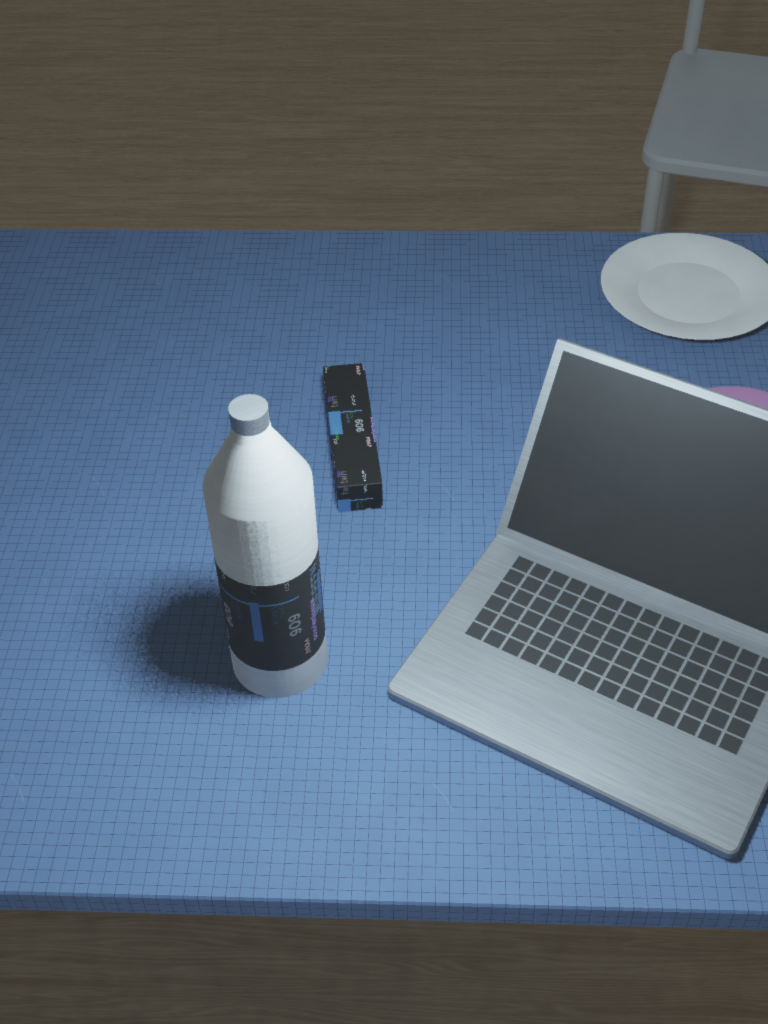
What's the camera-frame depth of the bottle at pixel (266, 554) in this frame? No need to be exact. About 1033 mm
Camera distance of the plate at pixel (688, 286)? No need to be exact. About 1578 mm
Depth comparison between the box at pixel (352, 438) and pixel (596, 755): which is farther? The box at pixel (352, 438)
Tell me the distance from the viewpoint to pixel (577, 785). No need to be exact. About 1096 mm
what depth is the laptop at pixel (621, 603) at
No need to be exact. About 1223 mm
